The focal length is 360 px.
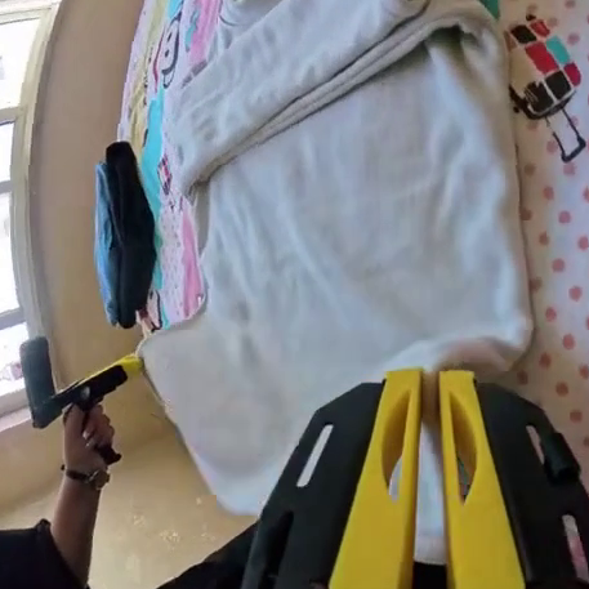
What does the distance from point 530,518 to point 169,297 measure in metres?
0.58

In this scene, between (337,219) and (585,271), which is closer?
(585,271)

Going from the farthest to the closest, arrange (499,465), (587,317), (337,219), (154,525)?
(154,525) → (337,219) → (587,317) → (499,465)

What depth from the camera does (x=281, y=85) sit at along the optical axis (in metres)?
0.26

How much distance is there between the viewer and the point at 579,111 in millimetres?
127

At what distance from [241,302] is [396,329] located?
184 mm

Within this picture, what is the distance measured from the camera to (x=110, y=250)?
620 millimetres

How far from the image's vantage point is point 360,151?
0.734 feet

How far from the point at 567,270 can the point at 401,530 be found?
5.82 inches

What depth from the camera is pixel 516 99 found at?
153 mm

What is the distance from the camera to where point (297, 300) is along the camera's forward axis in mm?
287

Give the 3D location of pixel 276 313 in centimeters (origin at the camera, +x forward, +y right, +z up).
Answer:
(31.2, -1.5, -1.6)

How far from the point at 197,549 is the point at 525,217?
0.99m

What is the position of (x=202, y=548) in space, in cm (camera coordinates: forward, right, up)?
(79.5, -28.6, -62.2)

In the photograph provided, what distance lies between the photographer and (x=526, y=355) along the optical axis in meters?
0.15

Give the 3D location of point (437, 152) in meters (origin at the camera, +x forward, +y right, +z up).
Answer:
(0.183, 0.072, 0.081)

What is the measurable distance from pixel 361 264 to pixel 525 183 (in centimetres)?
11.0

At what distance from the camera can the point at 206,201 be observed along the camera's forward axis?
0.41 m

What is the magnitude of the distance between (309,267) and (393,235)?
76mm

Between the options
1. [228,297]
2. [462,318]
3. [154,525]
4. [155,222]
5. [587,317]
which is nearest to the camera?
[587,317]

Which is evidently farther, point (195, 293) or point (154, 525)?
point (154, 525)

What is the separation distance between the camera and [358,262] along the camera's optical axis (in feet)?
0.76

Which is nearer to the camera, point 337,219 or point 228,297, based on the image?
point 337,219
